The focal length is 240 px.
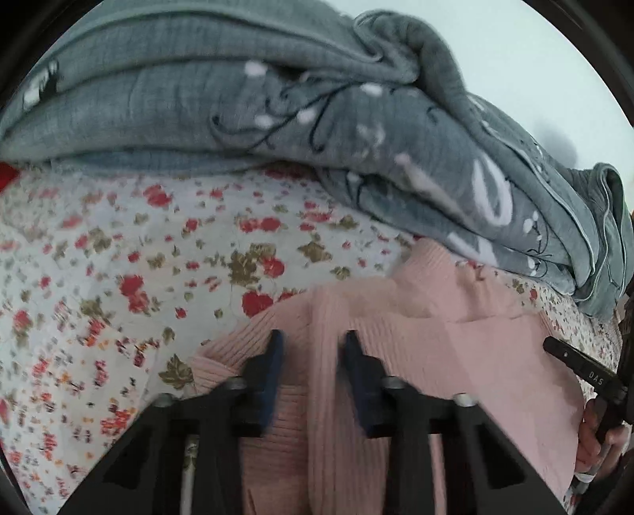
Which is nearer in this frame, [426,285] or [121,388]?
[121,388]

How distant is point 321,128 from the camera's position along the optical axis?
176mm

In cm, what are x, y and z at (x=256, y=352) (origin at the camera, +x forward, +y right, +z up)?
(11.8, -2.9, -4.0)

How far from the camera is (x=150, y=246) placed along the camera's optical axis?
158 mm

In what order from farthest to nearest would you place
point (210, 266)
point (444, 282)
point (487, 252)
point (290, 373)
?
point (487, 252)
point (444, 282)
point (210, 266)
point (290, 373)

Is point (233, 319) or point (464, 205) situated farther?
point (464, 205)

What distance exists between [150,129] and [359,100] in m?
0.189

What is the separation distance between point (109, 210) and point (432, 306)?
11.73 inches

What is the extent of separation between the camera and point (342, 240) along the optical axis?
213 millimetres

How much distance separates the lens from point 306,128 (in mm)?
177

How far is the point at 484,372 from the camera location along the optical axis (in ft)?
0.445

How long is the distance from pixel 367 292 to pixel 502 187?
21.5 centimetres

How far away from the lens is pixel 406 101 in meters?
0.167

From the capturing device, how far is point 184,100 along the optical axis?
143 millimetres

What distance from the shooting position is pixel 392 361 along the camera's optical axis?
0.380ft

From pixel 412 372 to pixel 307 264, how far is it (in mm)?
111

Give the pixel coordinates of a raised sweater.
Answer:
(456, 356)

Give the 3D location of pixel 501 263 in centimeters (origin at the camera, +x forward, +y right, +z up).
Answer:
(25.8, 25.4, 1.5)
